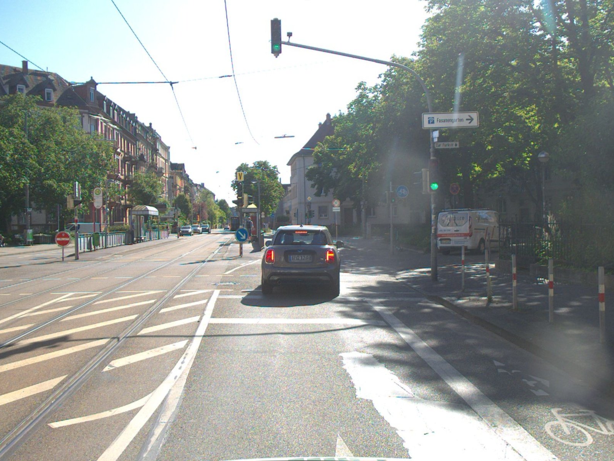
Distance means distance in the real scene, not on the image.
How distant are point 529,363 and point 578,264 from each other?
774 cm

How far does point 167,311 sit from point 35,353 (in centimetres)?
352

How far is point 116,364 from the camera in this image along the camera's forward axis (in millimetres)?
6630

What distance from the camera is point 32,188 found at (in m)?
53.7

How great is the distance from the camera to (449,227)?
91.6 feet

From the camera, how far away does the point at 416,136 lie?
3396cm

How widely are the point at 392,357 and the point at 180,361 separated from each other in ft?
8.04

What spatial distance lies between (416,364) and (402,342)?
1.25 metres

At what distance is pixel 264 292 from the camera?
43.0 feet

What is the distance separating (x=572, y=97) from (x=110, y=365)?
70.9 ft

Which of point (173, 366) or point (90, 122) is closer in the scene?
point (173, 366)

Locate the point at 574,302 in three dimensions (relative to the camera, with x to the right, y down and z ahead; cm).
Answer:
(460, 118, 1069)

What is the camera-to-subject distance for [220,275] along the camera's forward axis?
58.4 feet

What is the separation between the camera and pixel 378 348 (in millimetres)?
7796

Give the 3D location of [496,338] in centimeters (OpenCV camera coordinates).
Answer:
(258, 140, 844)

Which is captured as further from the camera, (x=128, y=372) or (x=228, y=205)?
(x=228, y=205)

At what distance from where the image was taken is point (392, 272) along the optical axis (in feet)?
64.3

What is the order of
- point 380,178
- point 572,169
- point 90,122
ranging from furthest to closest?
point 90,122 → point 380,178 → point 572,169

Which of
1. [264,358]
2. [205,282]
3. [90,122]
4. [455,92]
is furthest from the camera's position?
[90,122]

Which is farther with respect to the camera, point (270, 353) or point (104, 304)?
point (104, 304)

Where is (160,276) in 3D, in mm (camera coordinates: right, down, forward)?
(-4243, 1271, 17956)

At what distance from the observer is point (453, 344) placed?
8.16 metres

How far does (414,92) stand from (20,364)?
96.7 ft
